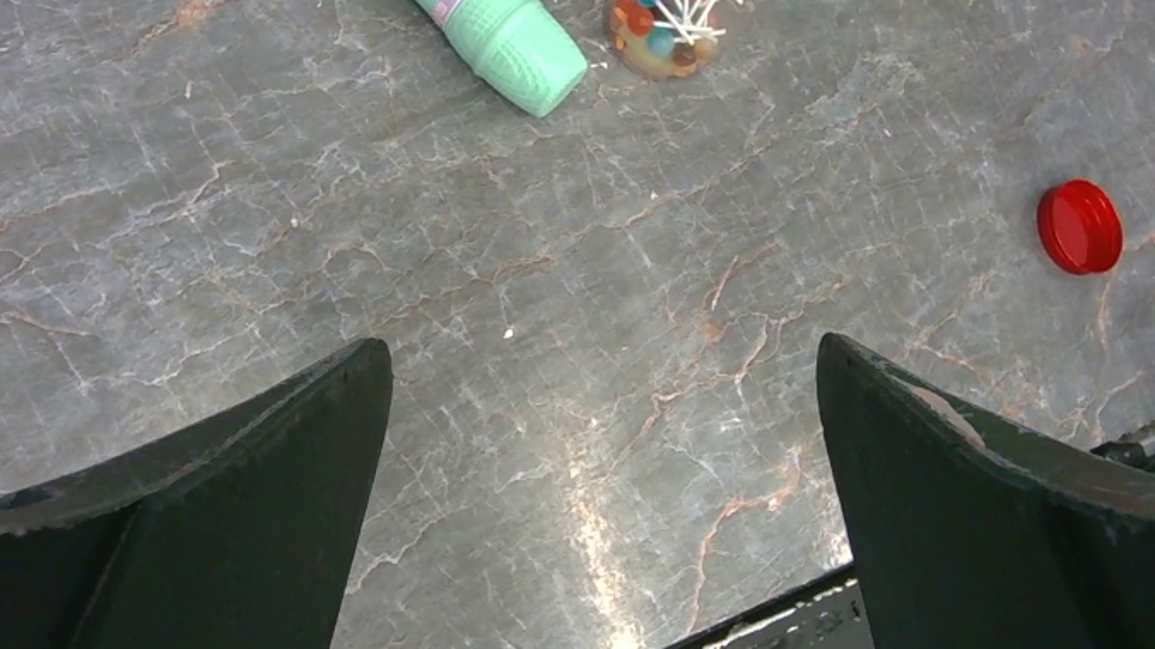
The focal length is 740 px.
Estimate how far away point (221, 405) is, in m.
0.30
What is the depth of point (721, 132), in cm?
41.1
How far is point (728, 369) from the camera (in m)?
0.38
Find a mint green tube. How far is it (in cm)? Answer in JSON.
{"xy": [510, 40], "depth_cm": 33.0}
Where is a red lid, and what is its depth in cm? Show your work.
Pixel: (1078, 222)
Endpoints: (1061, 185), (1099, 272)
Span in pixels = sqrt((1099 - 1061)**2 + (272 - 185)**2) = 95 px
True span ~ 6.3 cm
Distance from the camera = focal length * true span / span in pixels = 740 * 6.3 / 95 = 49.1 cm
